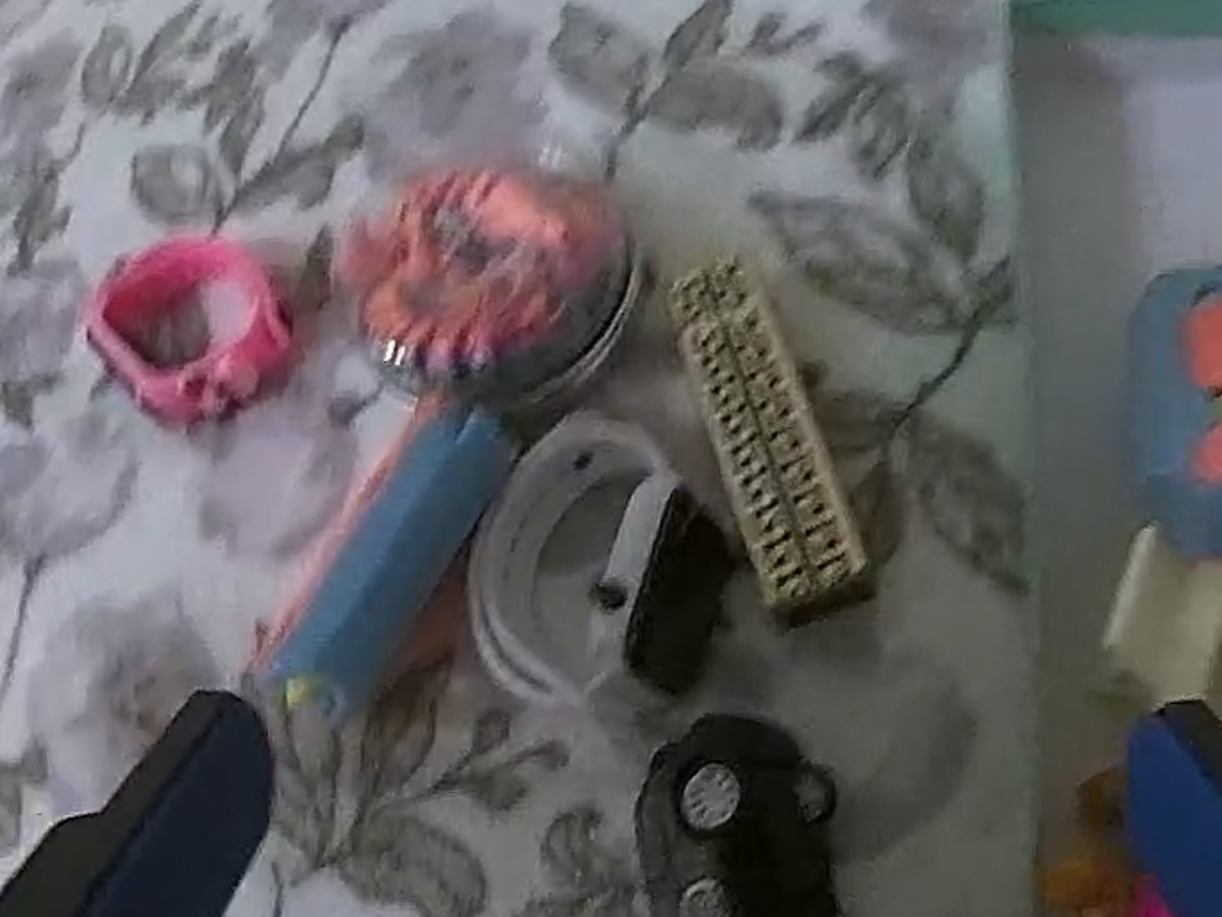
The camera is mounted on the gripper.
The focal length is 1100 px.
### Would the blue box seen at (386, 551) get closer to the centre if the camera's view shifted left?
yes

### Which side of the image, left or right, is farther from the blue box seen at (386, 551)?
right

